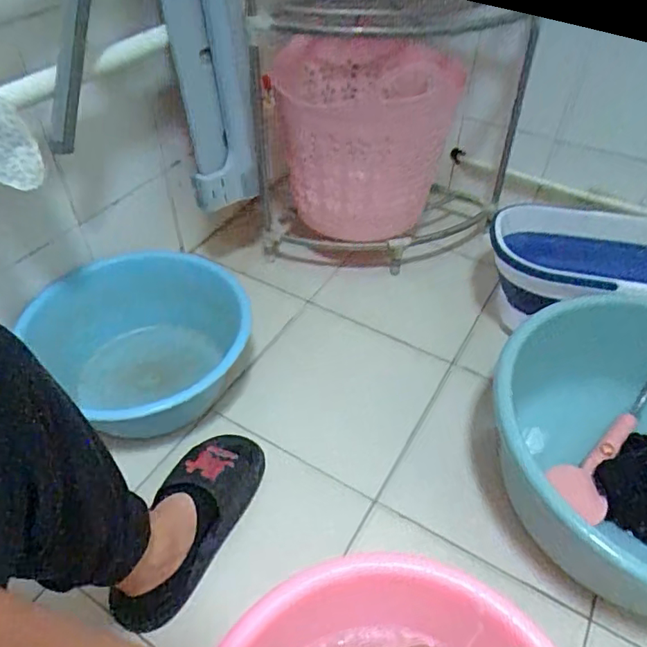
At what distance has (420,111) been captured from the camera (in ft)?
3.50

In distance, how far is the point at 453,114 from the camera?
108.0cm

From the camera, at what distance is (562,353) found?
839 mm

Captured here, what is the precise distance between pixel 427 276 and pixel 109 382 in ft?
2.12

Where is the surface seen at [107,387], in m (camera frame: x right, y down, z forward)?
(-0.388, 0.115, 0.972)

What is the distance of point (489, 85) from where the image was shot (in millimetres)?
1045

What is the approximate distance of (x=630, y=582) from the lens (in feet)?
2.22

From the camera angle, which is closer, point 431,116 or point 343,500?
point 343,500

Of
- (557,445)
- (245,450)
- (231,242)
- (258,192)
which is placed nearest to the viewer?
(245,450)

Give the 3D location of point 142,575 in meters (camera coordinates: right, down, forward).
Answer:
(-0.202, 0.282, 0.603)

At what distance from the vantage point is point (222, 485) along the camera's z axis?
2.368 ft

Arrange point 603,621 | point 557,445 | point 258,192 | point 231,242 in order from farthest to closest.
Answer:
point 231,242, point 258,192, point 557,445, point 603,621

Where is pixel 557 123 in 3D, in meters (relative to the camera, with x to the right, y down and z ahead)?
(0.443, -0.379, 1.024)

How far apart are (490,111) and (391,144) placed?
0.26m

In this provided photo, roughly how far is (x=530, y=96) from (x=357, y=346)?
21.95 inches

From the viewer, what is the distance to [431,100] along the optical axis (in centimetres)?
104.7

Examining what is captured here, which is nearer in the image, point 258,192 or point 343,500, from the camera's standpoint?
point 343,500

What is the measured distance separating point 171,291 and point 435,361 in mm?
479

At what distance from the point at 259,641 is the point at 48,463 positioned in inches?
11.64

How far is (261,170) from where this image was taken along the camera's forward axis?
991 millimetres

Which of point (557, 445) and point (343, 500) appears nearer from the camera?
point (343, 500)

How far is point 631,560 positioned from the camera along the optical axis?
0.55 meters

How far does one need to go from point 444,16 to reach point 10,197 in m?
0.71
